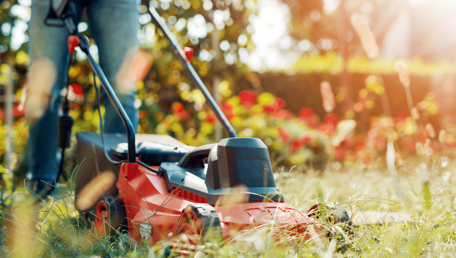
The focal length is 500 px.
the point at x=142, y=182/the point at x=112, y=56 closer to camera - the point at x=142, y=182
true distance the red lawn mower body at x=197, y=189 to the black lawn mower handle at x=192, y=72 - 63 centimeters
the black lawn mower handle at x=192, y=72 camera depth - 209 centimeters
